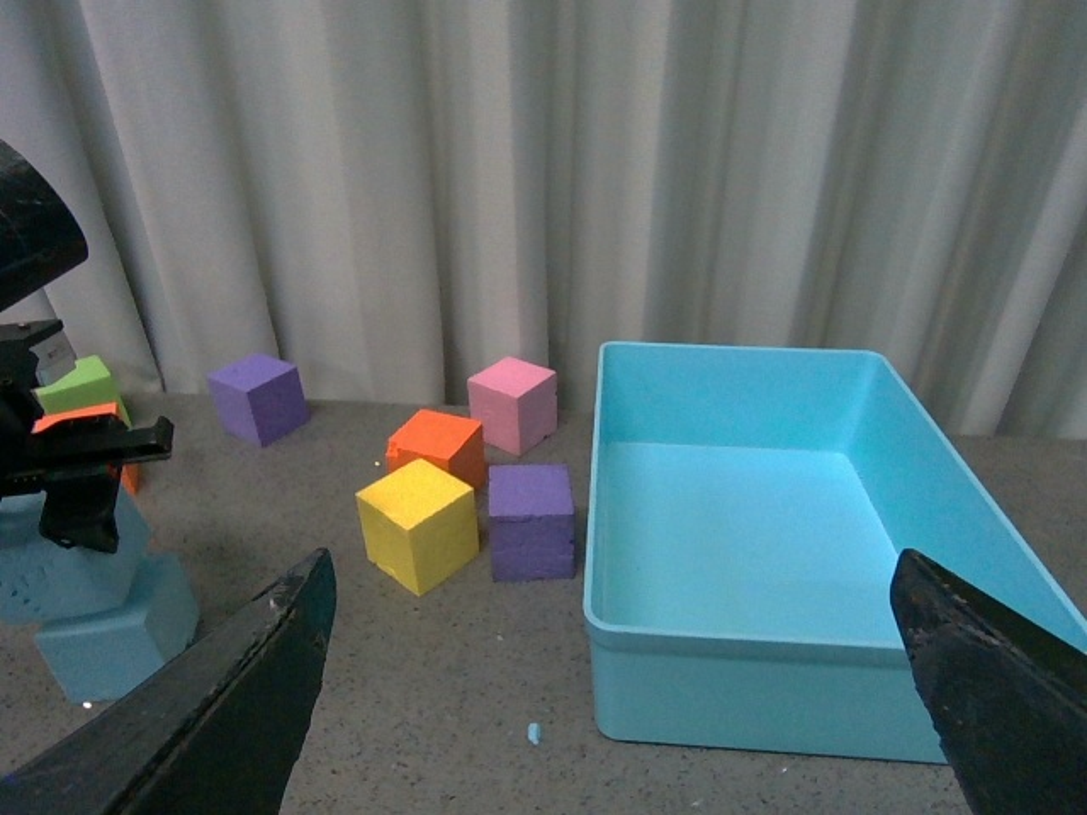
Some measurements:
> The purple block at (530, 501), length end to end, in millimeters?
Roughly 81 mm.
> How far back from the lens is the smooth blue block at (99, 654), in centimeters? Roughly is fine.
Estimated at 38 cm.
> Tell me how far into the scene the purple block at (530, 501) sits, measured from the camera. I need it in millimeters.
Around 465 mm.
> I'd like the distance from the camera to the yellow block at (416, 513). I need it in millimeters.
Close to 451 mm.
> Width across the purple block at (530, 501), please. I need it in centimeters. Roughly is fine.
Around 6 cm, I'd say.
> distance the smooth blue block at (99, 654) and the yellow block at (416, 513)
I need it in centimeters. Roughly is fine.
I'd say 20 cm.
